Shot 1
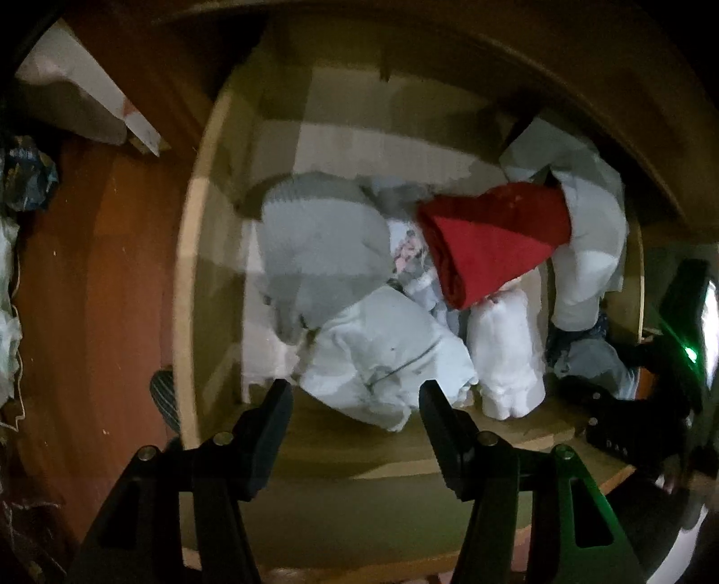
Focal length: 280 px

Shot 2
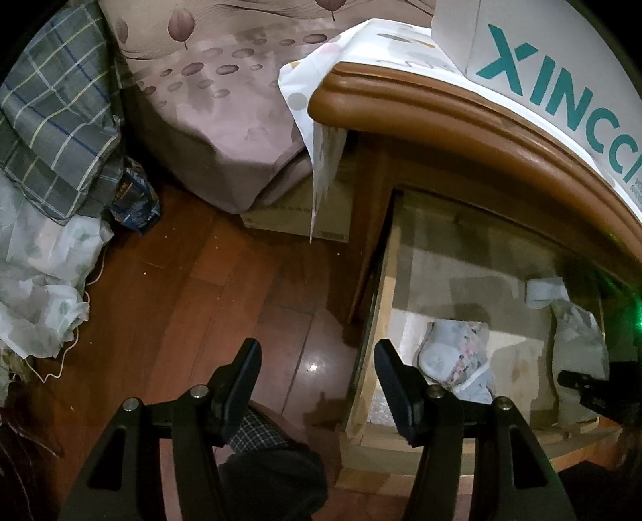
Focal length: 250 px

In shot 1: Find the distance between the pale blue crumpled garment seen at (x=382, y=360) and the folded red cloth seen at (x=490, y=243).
0.094 m.
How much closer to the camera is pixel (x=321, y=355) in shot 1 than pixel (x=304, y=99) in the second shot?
0.148 m.
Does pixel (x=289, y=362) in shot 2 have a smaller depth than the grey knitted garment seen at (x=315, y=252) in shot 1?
No.
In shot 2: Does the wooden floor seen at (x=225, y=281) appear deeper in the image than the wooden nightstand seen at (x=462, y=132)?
Yes.
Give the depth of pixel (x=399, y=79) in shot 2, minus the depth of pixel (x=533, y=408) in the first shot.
-0.082 m.
